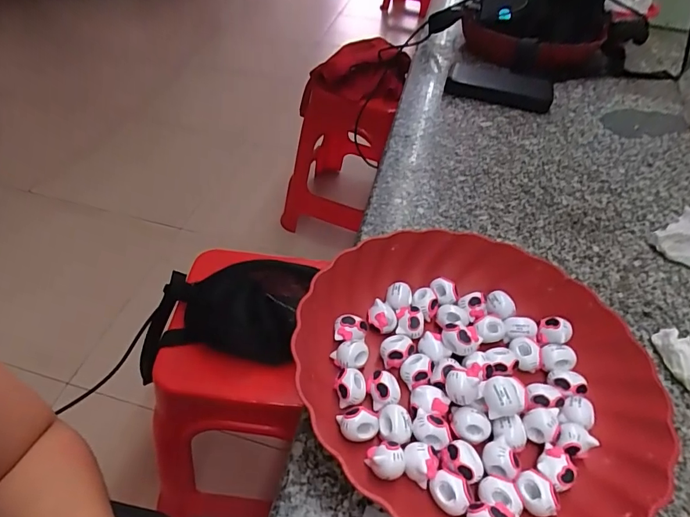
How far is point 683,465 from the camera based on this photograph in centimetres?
33.4

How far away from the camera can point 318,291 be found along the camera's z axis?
351 millimetres

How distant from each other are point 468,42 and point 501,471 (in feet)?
3.388

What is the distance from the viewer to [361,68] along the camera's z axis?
1583mm

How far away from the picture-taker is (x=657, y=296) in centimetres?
46.2

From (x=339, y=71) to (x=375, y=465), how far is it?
5.805 feet

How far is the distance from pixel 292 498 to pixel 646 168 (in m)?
0.645

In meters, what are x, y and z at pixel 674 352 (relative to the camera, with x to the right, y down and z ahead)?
(0.267, 0.078, 0.389)

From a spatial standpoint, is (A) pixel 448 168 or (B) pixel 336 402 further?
(A) pixel 448 168

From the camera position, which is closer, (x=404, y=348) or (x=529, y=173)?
(x=404, y=348)

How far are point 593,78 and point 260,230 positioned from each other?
120.7cm

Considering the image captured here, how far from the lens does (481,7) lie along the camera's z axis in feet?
3.238

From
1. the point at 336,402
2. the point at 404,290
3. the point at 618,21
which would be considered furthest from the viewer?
the point at 618,21

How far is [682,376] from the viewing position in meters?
0.383

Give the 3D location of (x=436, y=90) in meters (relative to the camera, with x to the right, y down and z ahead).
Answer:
(0.156, -0.294, 0.799)

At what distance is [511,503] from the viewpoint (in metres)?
0.275

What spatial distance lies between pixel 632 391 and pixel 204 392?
0.487 metres

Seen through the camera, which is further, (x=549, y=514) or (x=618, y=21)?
(x=618, y=21)

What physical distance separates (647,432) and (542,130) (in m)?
0.522

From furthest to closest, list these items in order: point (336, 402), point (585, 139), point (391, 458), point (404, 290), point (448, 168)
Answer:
point (585, 139) → point (448, 168) → point (404, 290) → point (336, 402) → point (391, 458)

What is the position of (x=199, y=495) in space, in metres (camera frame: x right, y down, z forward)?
(-0.270, 0.439, 0.792)

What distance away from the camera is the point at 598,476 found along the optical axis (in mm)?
309

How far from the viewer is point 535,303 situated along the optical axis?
1.315ft
